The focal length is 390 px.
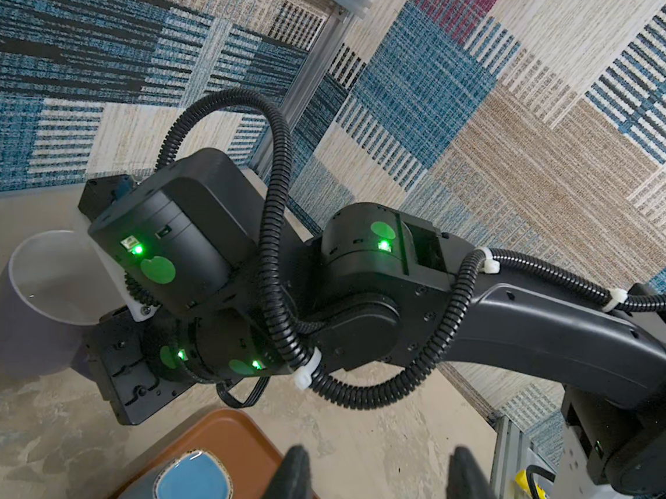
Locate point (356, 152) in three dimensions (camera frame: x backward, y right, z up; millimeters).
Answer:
(-796, 53, 186)

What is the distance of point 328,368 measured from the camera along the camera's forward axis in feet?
0.69

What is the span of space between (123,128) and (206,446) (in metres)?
0.42

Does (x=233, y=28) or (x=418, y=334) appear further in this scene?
(x=233, y=28)

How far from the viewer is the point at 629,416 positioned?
0.850 feet

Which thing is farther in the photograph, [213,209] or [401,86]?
[401,86]

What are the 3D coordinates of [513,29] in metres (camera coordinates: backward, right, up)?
(-0.600, 0.298, 0.340)

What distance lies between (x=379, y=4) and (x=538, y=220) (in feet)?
1.52

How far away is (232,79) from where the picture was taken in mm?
687

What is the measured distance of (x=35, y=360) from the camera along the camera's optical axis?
35.0 centimetres

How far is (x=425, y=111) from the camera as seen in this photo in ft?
2.31

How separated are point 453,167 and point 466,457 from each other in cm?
67.8

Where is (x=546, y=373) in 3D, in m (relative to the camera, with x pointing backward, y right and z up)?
(-0.237, 0.140, -0.076)

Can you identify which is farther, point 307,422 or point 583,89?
point 583,89

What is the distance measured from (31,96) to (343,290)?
47.9cm

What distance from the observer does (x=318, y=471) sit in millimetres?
480

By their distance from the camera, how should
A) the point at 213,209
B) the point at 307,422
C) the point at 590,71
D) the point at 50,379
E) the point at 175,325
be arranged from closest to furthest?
the point at 213,209
the point at 175,325
the point at 50,379
the point at 307,422
the point at 590,71

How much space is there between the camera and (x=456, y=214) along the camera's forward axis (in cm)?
72.2

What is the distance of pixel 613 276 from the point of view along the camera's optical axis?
0.61m

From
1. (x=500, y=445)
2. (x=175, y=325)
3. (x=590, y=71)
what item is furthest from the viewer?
(x=500, y=445)

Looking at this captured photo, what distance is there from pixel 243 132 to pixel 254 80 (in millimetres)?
110

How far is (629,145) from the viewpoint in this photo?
55.3 cm

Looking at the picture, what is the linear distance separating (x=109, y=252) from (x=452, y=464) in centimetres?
18.3
